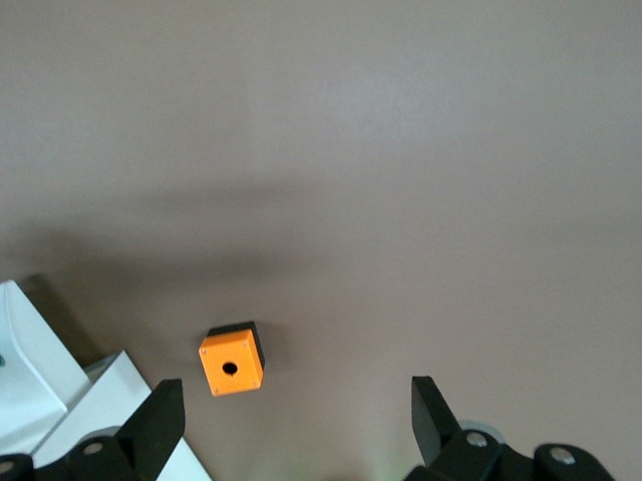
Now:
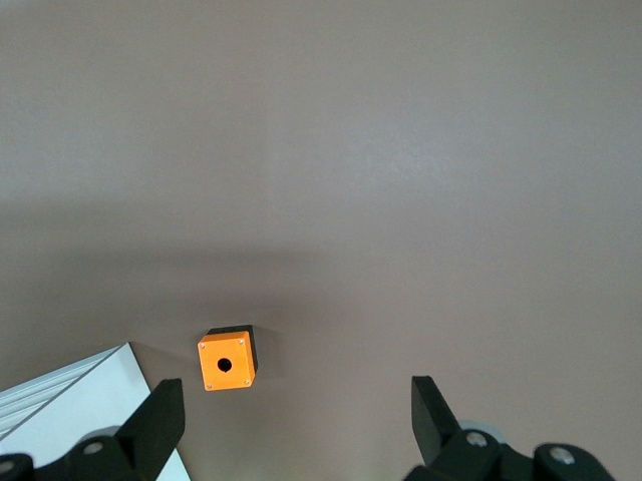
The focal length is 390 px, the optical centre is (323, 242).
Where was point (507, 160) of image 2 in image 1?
[523, 120]
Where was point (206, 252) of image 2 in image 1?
[195, 248]
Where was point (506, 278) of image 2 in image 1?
[523, 249]
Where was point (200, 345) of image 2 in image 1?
[201, 350]
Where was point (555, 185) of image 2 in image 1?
[576, 144]
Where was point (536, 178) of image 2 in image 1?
[555, 138]
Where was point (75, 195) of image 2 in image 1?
[38, 199]
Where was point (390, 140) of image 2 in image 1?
[391, 106]
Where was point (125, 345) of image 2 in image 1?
[122, 353]
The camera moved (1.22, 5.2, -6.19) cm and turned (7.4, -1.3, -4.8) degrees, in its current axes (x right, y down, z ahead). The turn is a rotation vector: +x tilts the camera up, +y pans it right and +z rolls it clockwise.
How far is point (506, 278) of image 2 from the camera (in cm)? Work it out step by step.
Match in image 1: (523, 249)
Lens distortion: small
Corrected for the turn = (523, 249) rotated by (-7.4, 1.3, 4.8) degrees = (534, 318)
Parallax in y = 318 − 278 = 40 px
Pixels from centre = 318 − 242 = 76 px
Depth = (focal length × move down − pixels from centre × move ahead) ÷ parallax = (390 × 5.2 − 76 × (-6.19)) ÷ 40 = (2028 − (-470.44)) ÷ 40 = 2498.44 ÷ 40 = 62.5 cm
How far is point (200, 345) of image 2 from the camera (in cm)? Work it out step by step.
Match in image 1: (201, 350)
Lens distortion: small
Corrected for the turn = (201, 350) rotated by (-7.4, 1.3, 4.8) degrees = (194, 395)
Parallax in y = 395 − 345 = 50 px
Pixels from centre = 395 − 242 = 153 px
Depth = (focal length × move down − pixels from centre × move ahead) ÷ parallax = (390 × 5.2 − 153 × (-6.19)) ÷ 50 = (2028 − (-947.07)) ÷ 50 = 2975.07 ÷ 50 = 59.5 cm
